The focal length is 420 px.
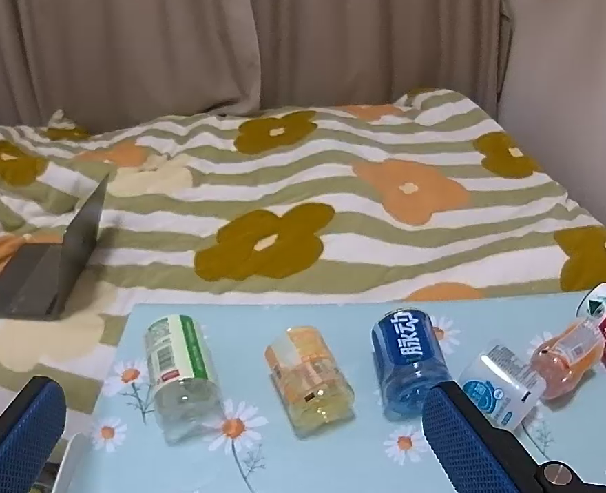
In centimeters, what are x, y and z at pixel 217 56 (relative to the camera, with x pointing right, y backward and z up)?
(-27.9, -135.2, 66.1)

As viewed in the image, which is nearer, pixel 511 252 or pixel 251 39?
pixel 511 252

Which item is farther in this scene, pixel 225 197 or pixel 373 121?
pixel 373 121

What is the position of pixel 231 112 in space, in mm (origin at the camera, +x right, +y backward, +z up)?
(-241, -1425, 473)

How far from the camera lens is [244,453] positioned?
34.7cm

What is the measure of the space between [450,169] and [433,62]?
2.341 feet

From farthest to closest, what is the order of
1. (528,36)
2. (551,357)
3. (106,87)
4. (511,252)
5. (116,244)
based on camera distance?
(106,87) > (528,36) > (116,244) > (511,252) > (551,357)

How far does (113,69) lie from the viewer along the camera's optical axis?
1.379 meters

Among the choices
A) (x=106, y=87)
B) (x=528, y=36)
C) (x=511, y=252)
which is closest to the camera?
(x=511, y=252)

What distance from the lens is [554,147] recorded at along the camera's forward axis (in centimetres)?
120.2

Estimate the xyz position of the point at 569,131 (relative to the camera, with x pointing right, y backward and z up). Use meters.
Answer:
(0.844, -1.106, 0.358)

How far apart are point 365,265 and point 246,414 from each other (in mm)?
454

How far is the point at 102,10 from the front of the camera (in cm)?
123.2

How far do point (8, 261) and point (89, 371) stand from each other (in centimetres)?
43.4

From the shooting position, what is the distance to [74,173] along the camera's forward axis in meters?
0.997

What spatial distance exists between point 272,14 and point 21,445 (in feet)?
5.032

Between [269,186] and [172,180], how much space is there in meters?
0.261

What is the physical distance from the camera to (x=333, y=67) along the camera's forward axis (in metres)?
1.498

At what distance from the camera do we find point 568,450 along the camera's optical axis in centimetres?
32.6

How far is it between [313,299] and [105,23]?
1.271 m

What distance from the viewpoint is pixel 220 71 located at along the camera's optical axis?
4.539 ft

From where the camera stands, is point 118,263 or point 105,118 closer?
point 118,263

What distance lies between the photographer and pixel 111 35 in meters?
1.290
